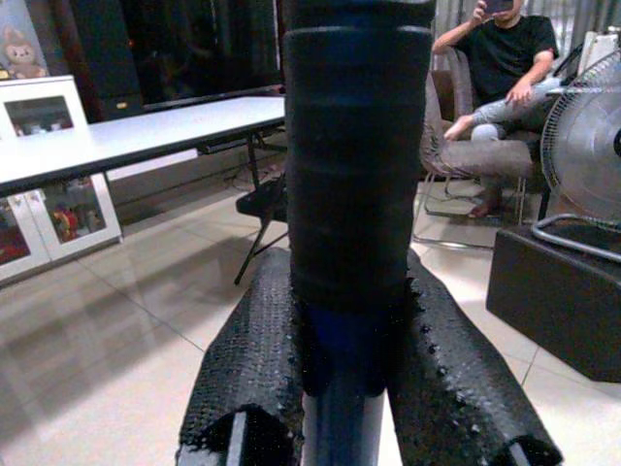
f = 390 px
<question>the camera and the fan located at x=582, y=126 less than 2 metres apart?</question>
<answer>yes</answer>
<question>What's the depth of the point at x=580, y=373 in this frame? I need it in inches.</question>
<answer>I'd estimate 40.5 inches.</answer>
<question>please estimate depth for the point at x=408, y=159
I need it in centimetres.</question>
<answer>6.2 centimetres, roughly.</answer>
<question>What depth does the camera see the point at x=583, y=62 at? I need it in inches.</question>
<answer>49.2 inches.</answer>
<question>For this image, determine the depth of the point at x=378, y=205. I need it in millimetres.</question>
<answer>Around 61 millimetres.</answer>
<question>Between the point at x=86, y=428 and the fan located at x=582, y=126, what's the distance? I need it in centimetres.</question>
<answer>About 146.7 centimetres apart.</answer>
